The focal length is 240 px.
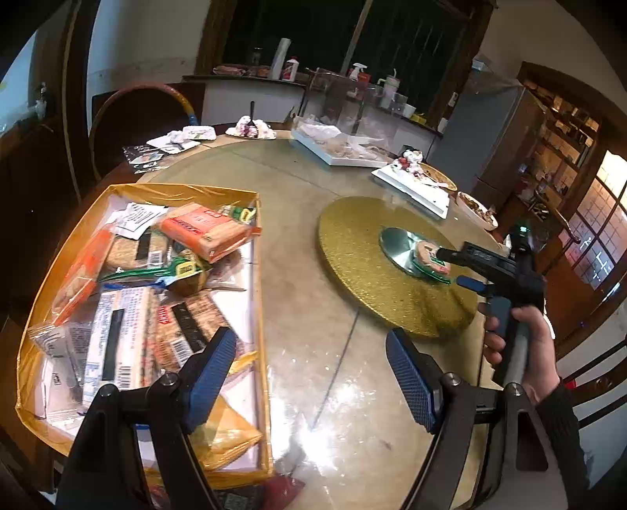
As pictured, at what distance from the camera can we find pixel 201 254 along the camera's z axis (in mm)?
205

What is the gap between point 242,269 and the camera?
257 mm

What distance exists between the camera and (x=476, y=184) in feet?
4.269

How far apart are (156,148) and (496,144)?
181.2cm

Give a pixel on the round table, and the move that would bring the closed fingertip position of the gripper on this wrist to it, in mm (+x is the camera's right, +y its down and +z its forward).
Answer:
(313, 353), offset (3, 62, 126)

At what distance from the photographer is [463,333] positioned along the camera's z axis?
333 millimetres

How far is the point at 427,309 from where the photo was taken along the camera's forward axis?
1.059 ft

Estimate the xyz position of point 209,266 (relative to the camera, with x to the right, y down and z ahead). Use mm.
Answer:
(-95, 1, 213)

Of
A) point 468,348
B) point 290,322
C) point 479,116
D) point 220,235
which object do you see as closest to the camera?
point 220,235

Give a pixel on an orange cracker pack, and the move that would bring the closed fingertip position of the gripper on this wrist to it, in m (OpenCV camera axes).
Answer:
[203, 232], offset (-0.104, -0.068, 0.087)

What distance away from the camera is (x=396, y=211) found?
49.8 cm

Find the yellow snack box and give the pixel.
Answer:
(62,254)

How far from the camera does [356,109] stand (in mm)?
524

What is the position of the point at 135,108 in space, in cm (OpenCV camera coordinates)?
(-105.1, -94.0, 92.3)

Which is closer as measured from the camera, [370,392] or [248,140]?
[370,392]

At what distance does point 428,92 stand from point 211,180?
188.7 cm

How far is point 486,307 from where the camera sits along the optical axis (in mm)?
242

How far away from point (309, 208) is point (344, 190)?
0.129m

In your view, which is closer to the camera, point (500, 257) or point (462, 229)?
point (500, 257)

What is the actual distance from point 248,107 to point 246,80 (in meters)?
0.185
